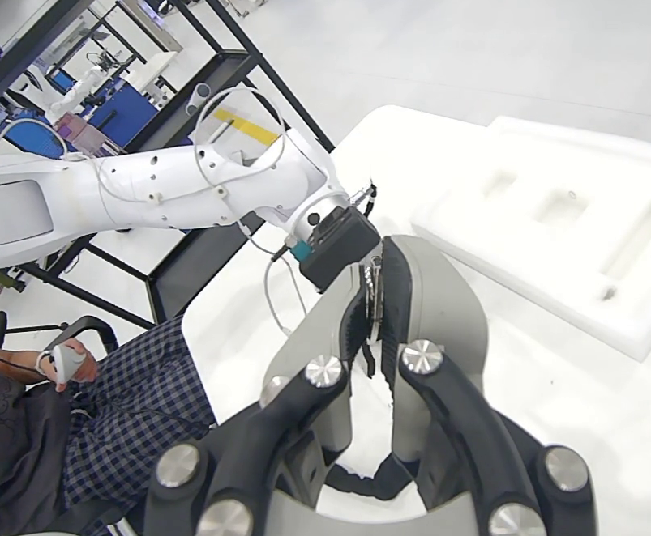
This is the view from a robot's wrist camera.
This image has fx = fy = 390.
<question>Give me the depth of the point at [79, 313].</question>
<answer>110.8 in.</answer>
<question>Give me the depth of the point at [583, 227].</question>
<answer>14.3 in.</answer>
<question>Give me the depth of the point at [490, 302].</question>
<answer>16.5 in.</answer>
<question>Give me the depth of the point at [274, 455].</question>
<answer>2.8 in.</answer>
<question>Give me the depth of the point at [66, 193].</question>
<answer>16.4 in.</answer>
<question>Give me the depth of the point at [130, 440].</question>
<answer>30.2 in.</answer>
